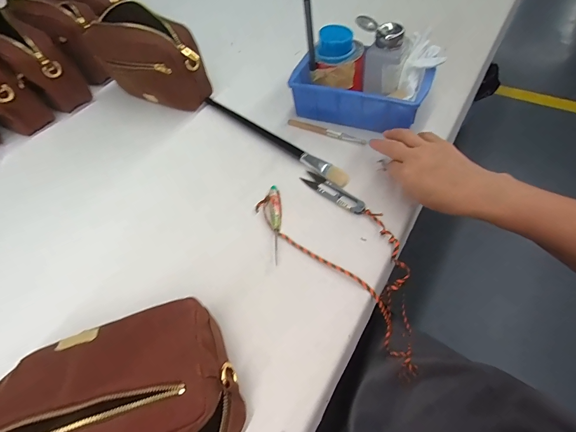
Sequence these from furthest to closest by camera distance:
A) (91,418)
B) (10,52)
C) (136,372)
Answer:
(10,52) > (136,372) > (91,418)

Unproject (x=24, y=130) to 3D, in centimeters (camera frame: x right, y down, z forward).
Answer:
(-43.2, -14.1, 57.4)

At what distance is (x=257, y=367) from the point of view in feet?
1.06

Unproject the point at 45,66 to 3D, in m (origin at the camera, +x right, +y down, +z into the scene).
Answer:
(-0.382, -0.236, 0.549)

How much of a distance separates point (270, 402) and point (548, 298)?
0.39 m

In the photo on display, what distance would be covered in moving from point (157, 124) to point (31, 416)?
1.466 ft

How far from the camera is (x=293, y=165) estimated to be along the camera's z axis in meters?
0.47

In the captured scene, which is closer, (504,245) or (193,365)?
(193,365)

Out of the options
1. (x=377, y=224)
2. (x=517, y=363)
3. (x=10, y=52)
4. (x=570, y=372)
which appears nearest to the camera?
(x=377, y=224)

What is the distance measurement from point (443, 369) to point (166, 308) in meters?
0.38

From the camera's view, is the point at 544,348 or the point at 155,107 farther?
the point at 155,107

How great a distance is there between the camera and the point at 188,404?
24.0 cm

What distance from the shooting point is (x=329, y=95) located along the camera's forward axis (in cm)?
46.5

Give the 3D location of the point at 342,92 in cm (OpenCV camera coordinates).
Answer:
(7.9, -17.3, 45.1)

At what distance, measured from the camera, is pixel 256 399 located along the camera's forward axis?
304 millimetres

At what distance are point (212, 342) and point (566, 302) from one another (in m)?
0.44

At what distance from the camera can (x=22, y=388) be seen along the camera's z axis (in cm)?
23.8

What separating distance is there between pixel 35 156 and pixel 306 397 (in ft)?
1.79

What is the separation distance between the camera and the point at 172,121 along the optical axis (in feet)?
1.85

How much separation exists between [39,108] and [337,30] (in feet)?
1.68

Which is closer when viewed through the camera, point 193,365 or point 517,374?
point 193,365

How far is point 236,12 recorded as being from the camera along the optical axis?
0.84 meters

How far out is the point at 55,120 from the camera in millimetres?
614
